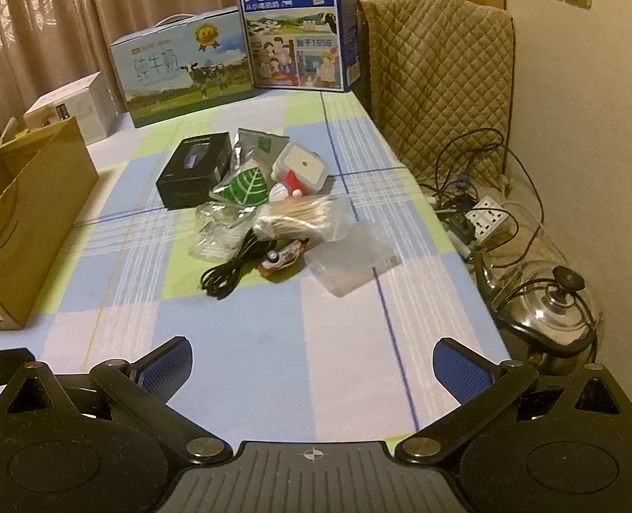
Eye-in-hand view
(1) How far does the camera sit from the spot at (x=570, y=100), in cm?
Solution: About 62.4 cm.
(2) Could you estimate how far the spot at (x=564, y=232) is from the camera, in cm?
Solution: About 75.5 cm.
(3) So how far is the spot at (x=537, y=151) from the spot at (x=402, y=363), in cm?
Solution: About 79.5 cm.
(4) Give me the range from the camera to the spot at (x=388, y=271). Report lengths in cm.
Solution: About 36.3 cm.
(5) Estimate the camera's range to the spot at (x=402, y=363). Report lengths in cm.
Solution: About 28.9 cm.
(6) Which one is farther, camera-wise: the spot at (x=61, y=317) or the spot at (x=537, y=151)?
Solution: The spot at (x=537, y=151).
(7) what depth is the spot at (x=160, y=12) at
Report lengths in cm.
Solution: About 126.0 cm.
